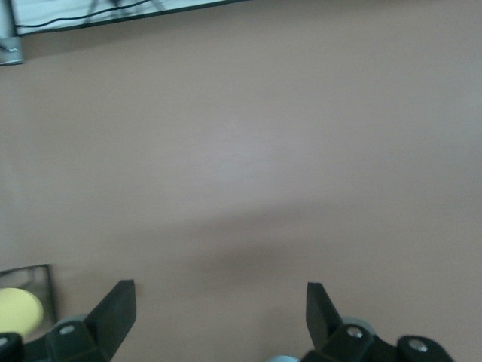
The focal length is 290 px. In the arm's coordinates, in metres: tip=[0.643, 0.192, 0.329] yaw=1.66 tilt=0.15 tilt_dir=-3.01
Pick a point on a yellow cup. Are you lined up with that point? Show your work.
Yellow cup: pixel (17, 311)
Spot straight below the gripper: (236, 223)
Offset right in the image ≈ -0.304 m
Offset up in the image ≈ -0.106 m
Image right, in the arm's axes = (cos(yaw), sin(yaw)) = (cos(1.66), sin(1.66)) = (-0.089, 0.996)
Image up, in the arm's axes = (-sin(yaw), cos(yaw)) = (-0.996, -0.089)
Move = offset right · image right + offset up · image up = -0.304 · (-0.089, 0.996) + (-0.106) · (-0.996, -0.089) = (0.133, -0.293) m
Goal = tip + move = (0.643, 0.192) + (0.133, -0.293) = (0.776, -0.101) m
Length of the move = √(0.133² + (-0.293)²) = 0.322 m
Lined up (within 0.02 m)? 0.322 ≥ 0.02, so no
